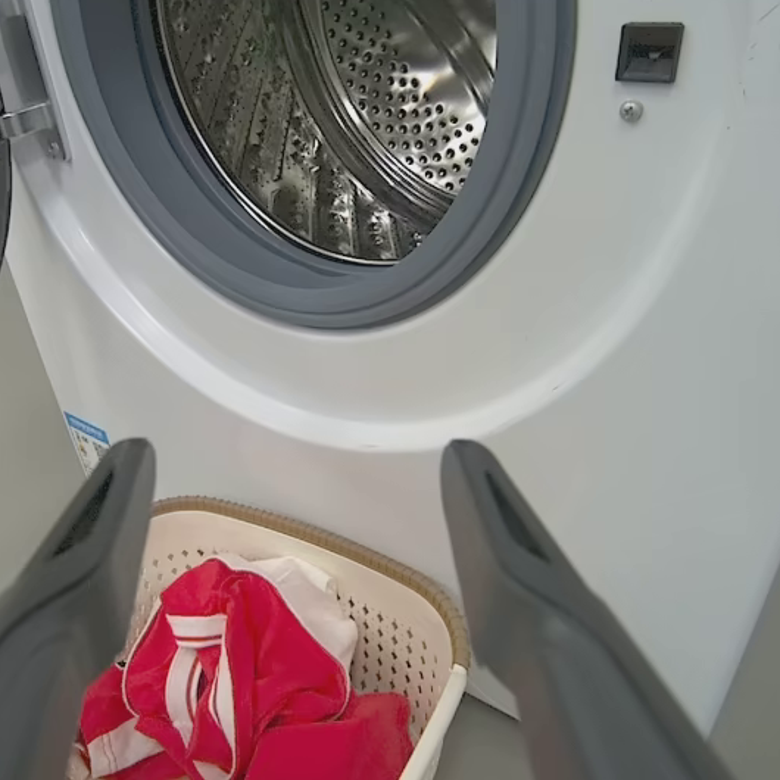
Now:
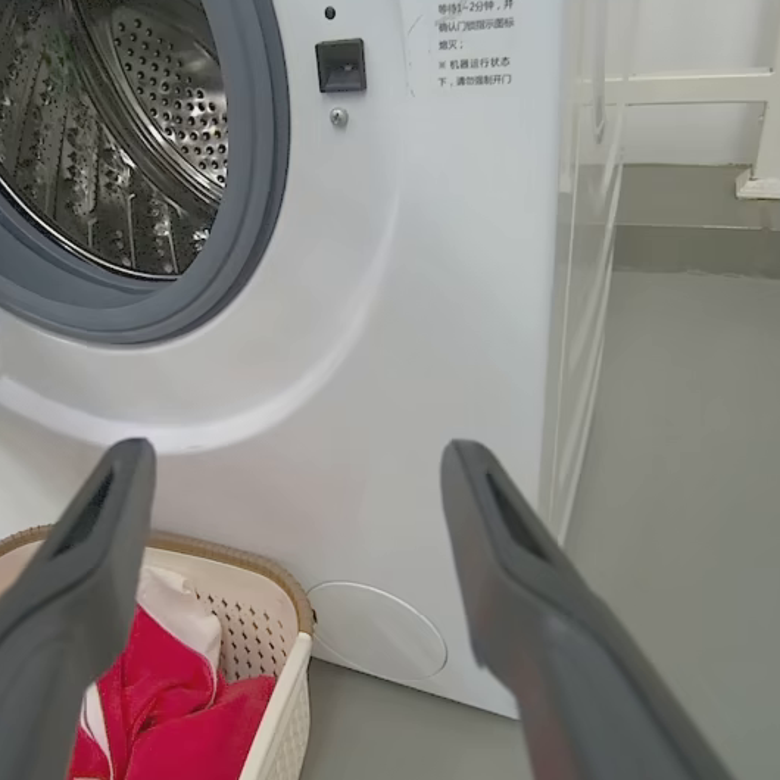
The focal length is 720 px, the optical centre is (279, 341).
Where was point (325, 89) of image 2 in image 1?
[622, 76]
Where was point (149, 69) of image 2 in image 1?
[353, 38]
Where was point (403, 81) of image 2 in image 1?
[734, 78]
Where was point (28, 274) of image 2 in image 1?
[219, 239]
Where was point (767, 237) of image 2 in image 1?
out of view
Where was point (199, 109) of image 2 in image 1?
[400, 84]
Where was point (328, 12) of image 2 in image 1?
out of view
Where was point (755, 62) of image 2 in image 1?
out of view
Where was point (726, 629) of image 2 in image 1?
out of view
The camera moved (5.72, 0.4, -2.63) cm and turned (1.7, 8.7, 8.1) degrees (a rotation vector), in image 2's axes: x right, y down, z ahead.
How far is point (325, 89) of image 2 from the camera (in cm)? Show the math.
In image 1: (622, 76)
Lens distortion: small
With the camera's turn undone = (622, 76) rotated by (-1.7, -8.7, -8.1) degrees = (458, 78)
Disparity in x = 458 - 325 = 133 px
Pixels from centre = 458 - 279 = 179 px
Depth = (focal length * move right - pixels from centre * move ahead) / disparity = (720 * 5.72 - 179 * (-2.63)) / 133 = (4118.4 - (-470.77)) / 133 = 4589.17 / 133 = 34.5 cm
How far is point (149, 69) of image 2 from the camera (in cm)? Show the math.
In image 1: (353, 38)
Lens distortion: small
With the camera's turn undone = (353, 38) rotated by (-1.7, -8.7, -8.1) degrees = (202, 63)
Disparity in x = 202 - 149 = 53 px
Pixels from centre = 202 - 279 = -77 px
Depth = (focal length * move right - pixels from centre * move ahead) / disparity = (720 * 5.72 - (-77) * (-2.63)) / 53 = (4118.4 - 202.51) / 53 = 3915.89 / 53 = 73.9 cm
